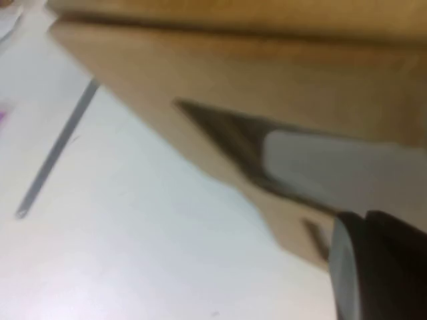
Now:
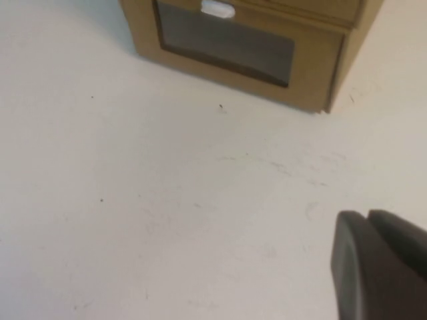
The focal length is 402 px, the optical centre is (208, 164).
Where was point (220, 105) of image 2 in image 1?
out of view
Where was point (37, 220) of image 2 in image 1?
out of view
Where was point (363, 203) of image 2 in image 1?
out of view
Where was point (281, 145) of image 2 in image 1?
out of view
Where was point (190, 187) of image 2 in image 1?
out of view
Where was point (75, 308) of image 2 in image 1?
out of view
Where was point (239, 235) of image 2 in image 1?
out of view
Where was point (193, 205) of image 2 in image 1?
out of view
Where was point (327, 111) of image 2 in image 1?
out of view
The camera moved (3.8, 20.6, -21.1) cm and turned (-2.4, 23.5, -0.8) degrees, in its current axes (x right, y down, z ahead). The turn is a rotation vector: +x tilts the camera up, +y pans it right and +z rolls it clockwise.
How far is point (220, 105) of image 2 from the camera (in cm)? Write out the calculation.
Match in image 1: out of view, so can't triangulate
Depth ≈ 53.2 cm
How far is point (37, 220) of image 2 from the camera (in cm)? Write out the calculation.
Match in image 1: out of view, so can't triangulate
Depth ≈ 49.4 cm
